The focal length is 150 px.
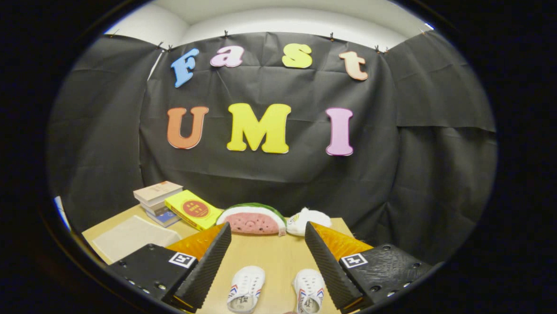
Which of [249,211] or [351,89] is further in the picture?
[351,89]

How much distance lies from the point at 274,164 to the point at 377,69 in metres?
1.06

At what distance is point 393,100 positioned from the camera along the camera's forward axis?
0.73 meters

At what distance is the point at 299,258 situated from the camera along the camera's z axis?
16.49 inches

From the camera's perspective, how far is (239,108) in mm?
844

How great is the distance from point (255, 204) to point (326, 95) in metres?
0.77

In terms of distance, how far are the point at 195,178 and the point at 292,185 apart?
617mm

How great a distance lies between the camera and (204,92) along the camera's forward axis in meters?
0.84

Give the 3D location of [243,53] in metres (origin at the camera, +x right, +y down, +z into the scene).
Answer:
(-0.236, -0.833, 0.804)

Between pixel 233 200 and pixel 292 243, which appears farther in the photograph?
pixel 233 200

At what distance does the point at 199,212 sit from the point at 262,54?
114.0 centimetres

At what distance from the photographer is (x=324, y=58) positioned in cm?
78.1

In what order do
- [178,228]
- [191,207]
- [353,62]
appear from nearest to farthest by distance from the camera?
[178,228] → [191,207] → [353,62]

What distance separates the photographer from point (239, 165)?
866 mm

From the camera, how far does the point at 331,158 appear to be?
82.7cm

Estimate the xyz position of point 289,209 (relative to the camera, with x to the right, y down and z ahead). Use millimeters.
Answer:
(66, 361, 875)

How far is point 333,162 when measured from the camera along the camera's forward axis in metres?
0.83

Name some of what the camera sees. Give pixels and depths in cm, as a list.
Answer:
- light wooden table (269, 262): 39.7 cm
- red round emblem (193, 210): 58.0 cm
